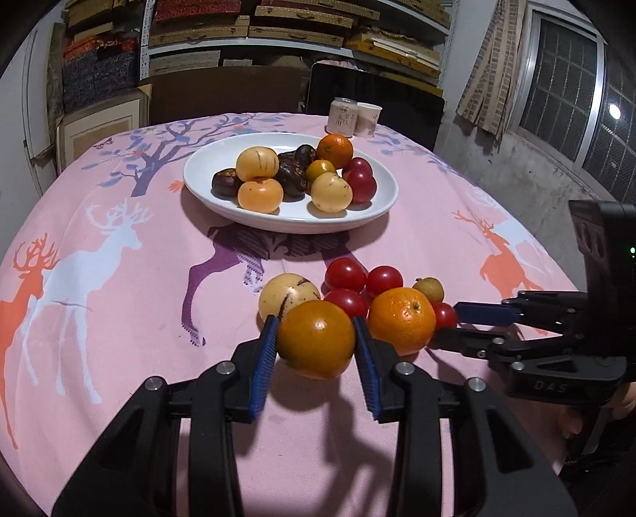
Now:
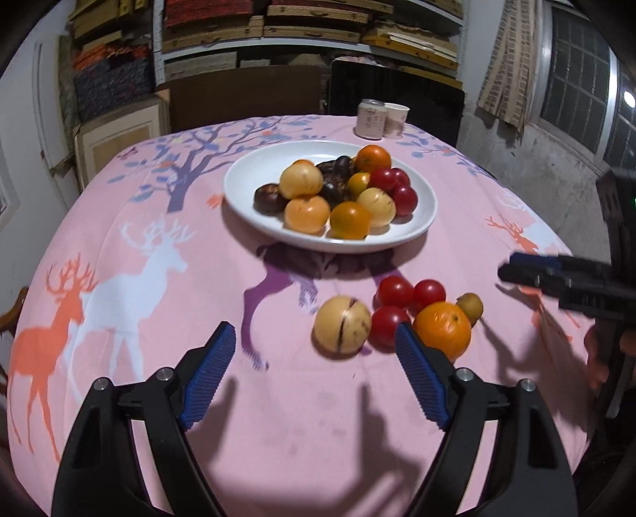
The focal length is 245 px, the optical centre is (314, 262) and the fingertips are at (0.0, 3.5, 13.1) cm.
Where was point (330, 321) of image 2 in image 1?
[273, 295]
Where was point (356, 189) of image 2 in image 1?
[314, 175]
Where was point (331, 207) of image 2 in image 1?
[285, 190]
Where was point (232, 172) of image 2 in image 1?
[194, 158]
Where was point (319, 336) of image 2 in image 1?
[260, 312]
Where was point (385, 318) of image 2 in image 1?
[336, 300]
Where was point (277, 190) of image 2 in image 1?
[235, 174]
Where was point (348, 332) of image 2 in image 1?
[290, 308]
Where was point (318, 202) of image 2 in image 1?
[272, 183]
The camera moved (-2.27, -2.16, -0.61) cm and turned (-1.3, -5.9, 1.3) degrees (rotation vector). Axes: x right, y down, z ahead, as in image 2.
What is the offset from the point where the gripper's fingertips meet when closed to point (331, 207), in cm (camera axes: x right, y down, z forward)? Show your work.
Same point in image 1: (285, 190)
Lens distortion: too large to triangulate
Depth ≈ 25.3 cm
Right of the camera = (x - centre x) * depth / focal length = (331 - 314) * 25.3 / 245 = 1.8 cm
Down from the camera = (y - centre y) * depth / focal length = (207 - 262) * 25.3 / 245 = -5.7 cm
From the fingertips = (right, down, depth) - fingertips = (1.8, -5.7, 25.3) - (0.0, 3.5, 13.1) = (1.8, -9.2, 12.2) cm
Would closing now pinch that exact spot? no
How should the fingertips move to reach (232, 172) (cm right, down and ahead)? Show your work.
Same point in image 1: (194, 158)
Lens distortion: too large to triangulate
Depth ≈ 27.4 cm
Right of the camera ≈ -10.0 cm
Down from the camera ≈ -10.9 cm
From the fingertips = (right, down, depth) - fingertips = (-10.0, -10.9, 27.4) - (0.0, 3.5, 13.1) = (-10.0, -14.4, 14.3) cm
Would closing now pinch that exact spot? no
